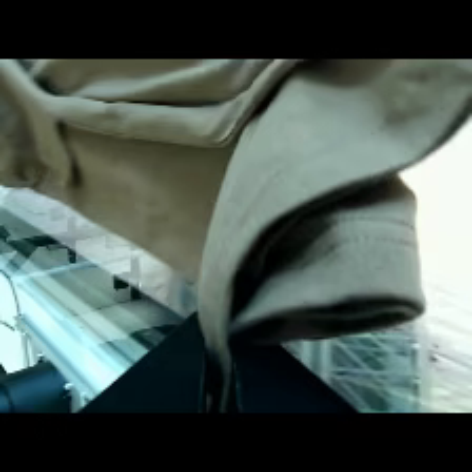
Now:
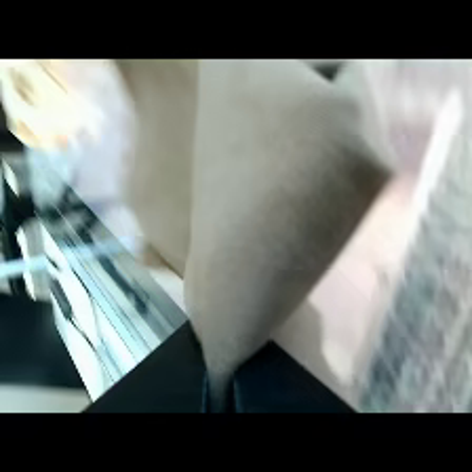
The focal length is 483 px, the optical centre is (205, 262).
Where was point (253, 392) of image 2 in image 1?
on the gripper
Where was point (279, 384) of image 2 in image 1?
on the gripper
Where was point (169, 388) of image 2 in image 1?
on the gripper
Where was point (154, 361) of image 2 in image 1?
on the gripper
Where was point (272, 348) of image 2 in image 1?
on the gripper
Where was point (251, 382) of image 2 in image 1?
on the gripper
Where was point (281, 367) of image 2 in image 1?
on the gripper
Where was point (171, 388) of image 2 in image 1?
on the gripper
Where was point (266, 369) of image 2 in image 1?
on the gripper
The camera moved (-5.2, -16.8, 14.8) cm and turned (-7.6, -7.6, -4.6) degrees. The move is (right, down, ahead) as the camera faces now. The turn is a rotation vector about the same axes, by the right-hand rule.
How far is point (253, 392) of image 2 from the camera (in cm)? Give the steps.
Match in image 1: it moves with the camera, so can't triangulate
Estimated depth ≈ 10.9 cm
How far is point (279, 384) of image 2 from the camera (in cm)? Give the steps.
Match in image 1: it moves with the camera, so can't triangulate
Estimated depth ≈ 11.0 cm
